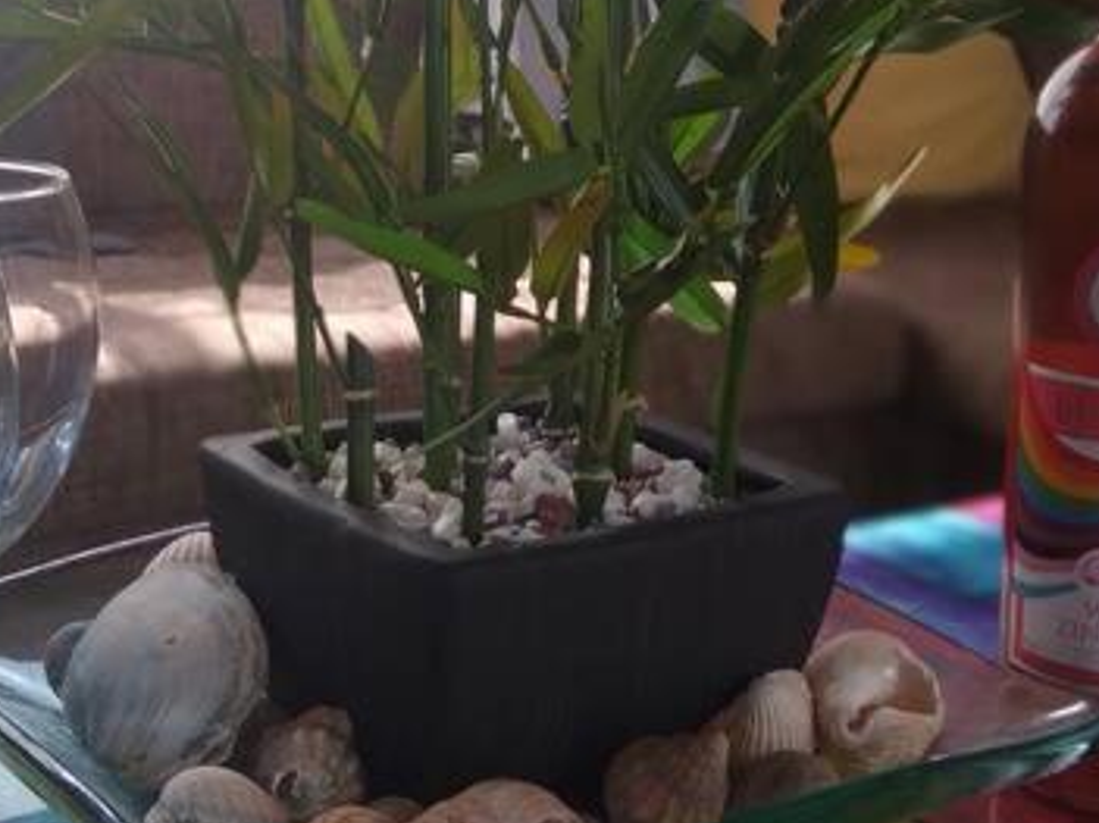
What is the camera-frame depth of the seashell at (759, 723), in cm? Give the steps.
Opposite edges: (716, 720), (814, 720)
True span across the line of sight ≈ 2.7 cm
Span in the image = 814 - 716 = 98 px
Focal length ≈ 2070 px
Depth = focal length · true span / span in the image = 2070 · 2.7 / 98 = 57.0 cm
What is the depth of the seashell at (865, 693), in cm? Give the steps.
Opposite edges: (868, 627), (868, 774)
True span across the line of sight ≈ 4.1 cm
Span in the image = 774 - 627 = 147 px
Depth = focal length · true span / span in the image = 2070 · 4.1 / 147 = 57.7 cm
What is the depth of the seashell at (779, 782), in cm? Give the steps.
Opposite edges: (729, 805), (842, 777)
True span across the line of sight ≈ 3.1 cm
Span in the image = √((842 - 729)² + (805 - 777)²) = 116 px
Depth = focal length · true span / span in the image = 2070 · 3.1 / 116 = 55.3 cm
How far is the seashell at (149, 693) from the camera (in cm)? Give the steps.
Opposite edges: (85, 747), (252, 606)
True span across the line of sight ≈ 5.9 cm
Span in the image = √((252 - 85)² + (747 - 606)²) = 219 px
Depth = focal length · true span / span in the image = 2070 · 5.9 / 219 = 55.8 cm
